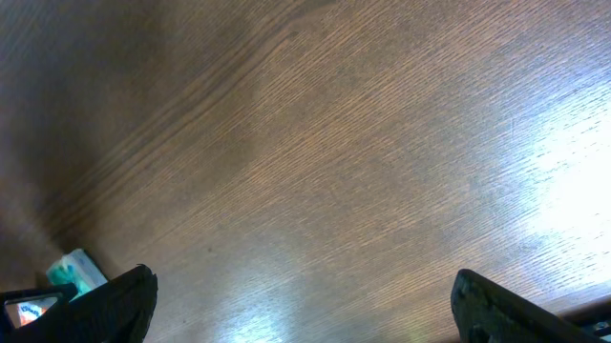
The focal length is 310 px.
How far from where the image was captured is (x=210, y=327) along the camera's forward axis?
0.350 m

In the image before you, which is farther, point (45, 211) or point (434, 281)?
point (45, 211)

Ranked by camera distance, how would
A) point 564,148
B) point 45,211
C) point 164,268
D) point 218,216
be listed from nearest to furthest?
1. point 564,148
2. point 218,216
3. point 164,268
4. point 45,211

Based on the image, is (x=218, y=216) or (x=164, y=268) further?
(x=164, y=268)

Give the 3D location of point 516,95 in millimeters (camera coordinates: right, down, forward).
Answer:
(153, -54, 220)

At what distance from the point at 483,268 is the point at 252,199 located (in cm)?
20.9

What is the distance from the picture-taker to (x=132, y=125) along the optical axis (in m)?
0.308

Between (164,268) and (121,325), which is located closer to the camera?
(121,325)

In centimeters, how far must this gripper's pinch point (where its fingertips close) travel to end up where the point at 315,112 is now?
18.4

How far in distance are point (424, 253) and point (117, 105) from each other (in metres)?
0.322

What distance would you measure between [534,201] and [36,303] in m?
0.501

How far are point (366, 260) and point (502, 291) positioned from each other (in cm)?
21.2

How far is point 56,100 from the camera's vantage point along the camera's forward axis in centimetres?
32.5

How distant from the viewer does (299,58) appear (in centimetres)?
25.1

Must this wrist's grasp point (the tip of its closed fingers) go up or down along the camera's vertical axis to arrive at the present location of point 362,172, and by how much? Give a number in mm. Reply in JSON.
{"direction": "up", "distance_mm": 33}

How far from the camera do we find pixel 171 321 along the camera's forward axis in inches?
14.31

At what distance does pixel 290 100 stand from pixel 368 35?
7.9cm

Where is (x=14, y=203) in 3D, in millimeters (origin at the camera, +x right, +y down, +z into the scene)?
(-358, 41, 382)

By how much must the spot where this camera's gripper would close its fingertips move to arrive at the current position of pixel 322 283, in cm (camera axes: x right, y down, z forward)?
(1.9, 7.4, 20.4)

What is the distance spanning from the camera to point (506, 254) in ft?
0.817

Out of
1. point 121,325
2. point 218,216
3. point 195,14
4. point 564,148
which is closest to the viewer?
point 121,325

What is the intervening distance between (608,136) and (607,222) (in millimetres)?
64

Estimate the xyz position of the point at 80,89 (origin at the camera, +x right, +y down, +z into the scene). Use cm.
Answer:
(-22.7, -8.3, 31.4)

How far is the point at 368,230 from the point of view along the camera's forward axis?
27.3cm

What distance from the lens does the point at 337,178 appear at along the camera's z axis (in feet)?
0.881

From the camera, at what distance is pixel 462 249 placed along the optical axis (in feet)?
0.841

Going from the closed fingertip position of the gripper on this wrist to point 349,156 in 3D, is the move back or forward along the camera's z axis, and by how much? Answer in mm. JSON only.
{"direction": "forward", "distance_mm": 166}
